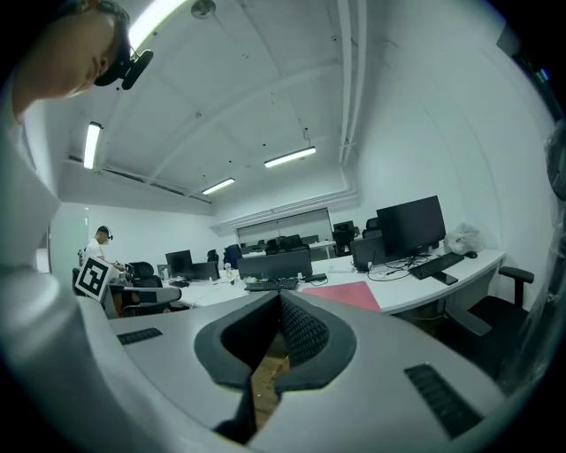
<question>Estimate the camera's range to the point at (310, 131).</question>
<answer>2.69 meters</answer>
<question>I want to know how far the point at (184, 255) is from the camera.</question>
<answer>1.57 meters</answer>
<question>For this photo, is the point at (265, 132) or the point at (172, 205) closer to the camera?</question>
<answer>the point at (265, 132)</answer>
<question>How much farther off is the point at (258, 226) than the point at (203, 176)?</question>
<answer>1.25 meters</answer>
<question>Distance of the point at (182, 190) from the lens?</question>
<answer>4.10 meters</answer>
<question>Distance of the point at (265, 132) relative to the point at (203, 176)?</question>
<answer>2.46 meters</answer>
